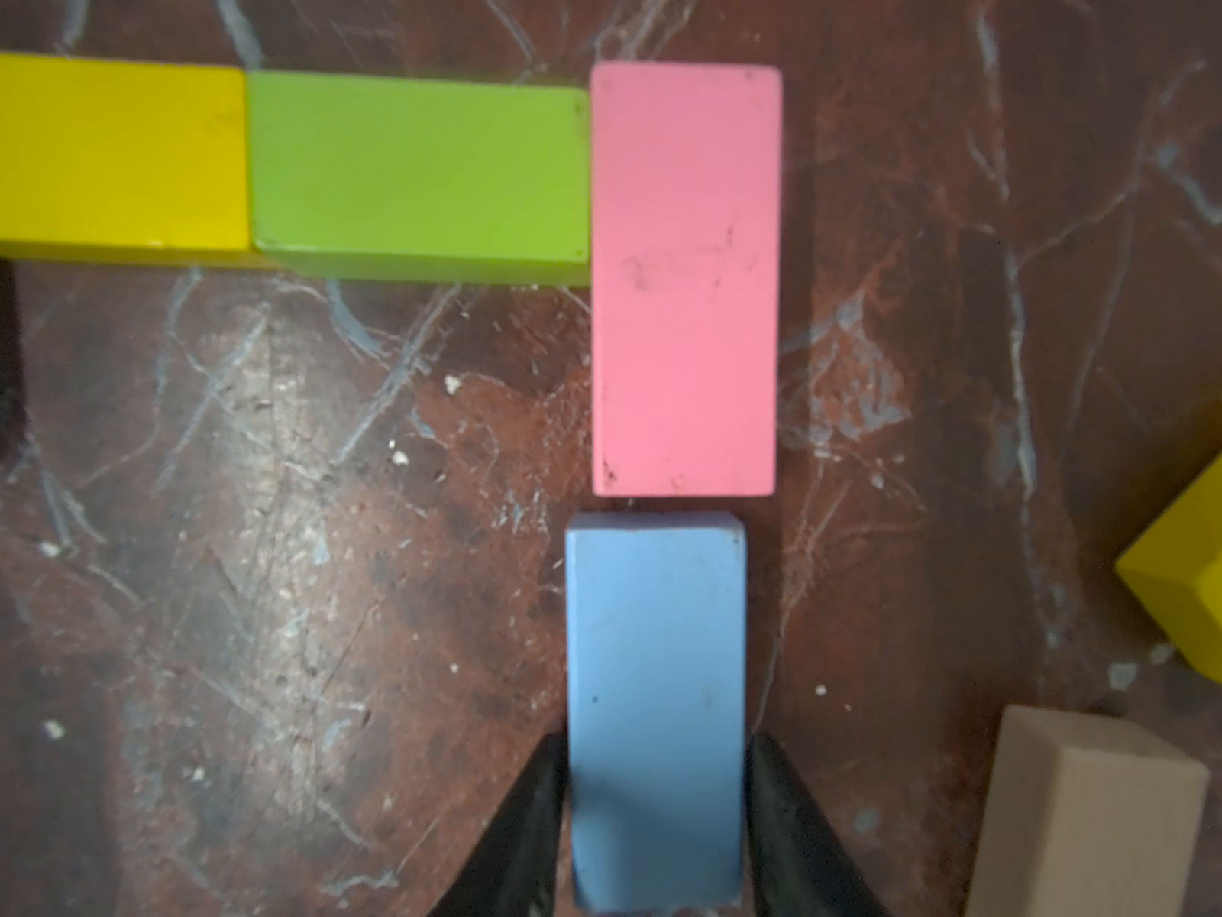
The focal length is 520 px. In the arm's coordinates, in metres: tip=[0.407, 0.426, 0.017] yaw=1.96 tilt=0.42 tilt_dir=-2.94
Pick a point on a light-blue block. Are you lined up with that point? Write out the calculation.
Light-blue block: pixel (657, 568)
Going straight down, the gripper lands at: (657, 754)
Gap right in the image ~ -0.001 m
Gap up in the image ~ 0.035 m
Image right, in the arm's axes = (cos(yaw), sin(yaw)) = (cos(1.96), sin(1.96)) = (-0.379, 0.925)
Image up, in the arm's axes = (-sin(yaw), cos(yaw)) = (-0.925, -0.379)
Move = gap right * image right + gap up * image up = -0.001 * (-0.379, 0.925) + 0.035 * (-0.925, -0.379) = (-0.032, -0.014) m
New position = tip + move = (0.407, 0.426) + (-0.032, -0.014) = (0.375, 0.412) m
Distance to move = sqrt((-0.032)**2 + (-0.014)**2) = 0.035 m
Lined up (within 0.02 m)? 0.035 >= 0.02, so no
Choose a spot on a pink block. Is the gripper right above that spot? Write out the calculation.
Pink block: pixel (688, 122)
Going straight down, the gripper lands at: (657, 754)
Gap right in the image ~ 0.003 m
Gap up in the image ~ 0.098 m
Image right, in the arm's axes = (cos(yaw), sin(yaw)) = (cos(1.96), sin(1.96)) = (-0.379, 0.925)
Image up, in the arm's axes = (-sin(yaw), cos(yaw)) = (-0.925, -0.379)
Move = gap right * image right + gap up * image up = 0.003 * (-0.379, 0.925) + 0.098 * (-0.925, -0.379) = (-0.092, -0.034) m
New position = tip + move = (0.407, 0.426) + (-0.092, -0.034) = (0.315, 0.392) m
Distance to move = sqrt((-0.092)**2 + (-0.034)**2) = 0.098 m
Lined up (within 0.02 m)? 0.098 >= 0.02, so no
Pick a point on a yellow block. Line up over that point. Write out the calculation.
Yellow block: pixel (92, 157)
Going straight down, the gripper lands at: (657, 754)
Gap right in the image ~ -0.083 m
Gap up in the image ~ 0.091 m
Image right, in the arm's axes = (cos(yaw), sin(yaw)) = (cos(1.96), sin(1.96)) = (-0.379, 0.925)
Image up, in the arm's axes = (-sin(yaw), cos(yaw)) = (-0.925, -0.379)
Move = gap right * image right + gap up * image up = -0.083 * (-0.379, 0.925) + 0.091 * (-0.925, -0.379) = (-0.053, -0.111) m
New position = tip + move = (0.407, 0.426) + (-0.053, -0.111) = (0.354, 0.315) m
Distance to move = sqrt((-0.053)**2 + (-0.111)**2) = 0.123 m
Lined up already (within 0.02 m)? 0.123 >= 0.02, so no
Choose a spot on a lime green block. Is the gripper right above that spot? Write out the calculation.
Lime green block: pixel (413, 179)
Going straight down, the gripper lands at: (657, 754)
Gap right in the image ~ -0.038 m
Gap up in the image ~ 0.090 m
Image right, in the arm's axes = (cos(yaw), sin(yaw)) = (cos(1.96), sin(1.96)) = (-0.379, 0.925)
Image up, in the arm's axes = (-sin(yaw), cos(yaw)) = (-0.925, -0.379)
Move = gap right * image right + gap up * image up = -0.038 * (-0.379, 0.925) + 0.090 * (-0.925, -0.379) = (-0.069, -0.069) m
New position = tip + move = (0.407, 0.426) + (-0.069, -0.069) = (0.338, 0.357) m
Distance to move = sqrt((-0.069)**2 + (-0.069)**2) = 0.098 m
Lined up (within 0.02 m)? 0.098 >= 0.02, so no
